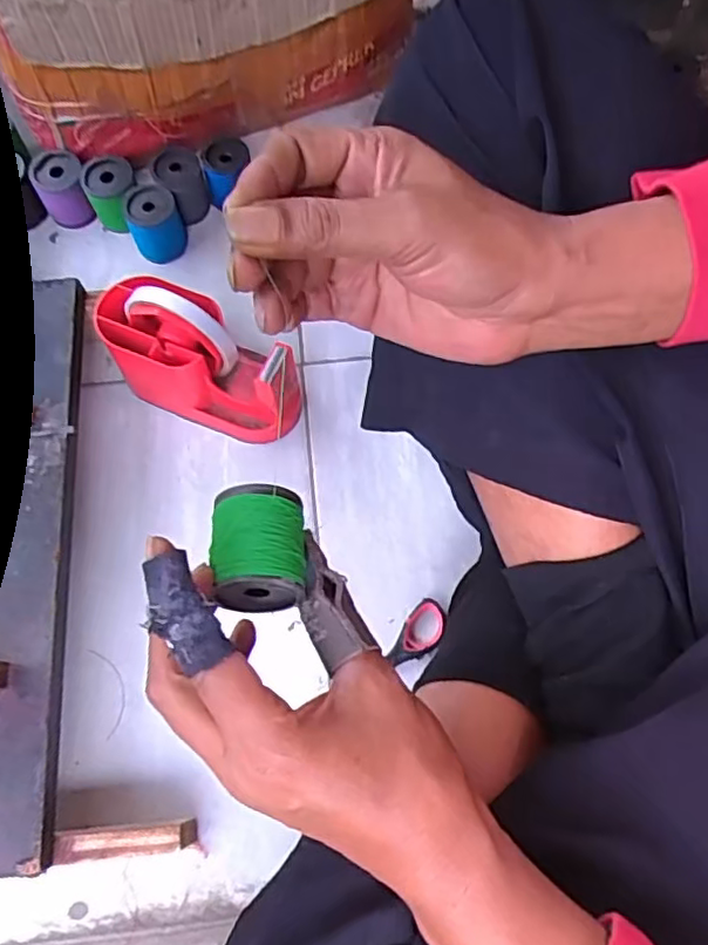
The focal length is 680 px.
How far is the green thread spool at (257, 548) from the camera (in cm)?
32.2
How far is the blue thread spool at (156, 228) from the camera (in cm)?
59.5
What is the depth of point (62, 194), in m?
0.585
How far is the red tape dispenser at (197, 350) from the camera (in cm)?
51.4
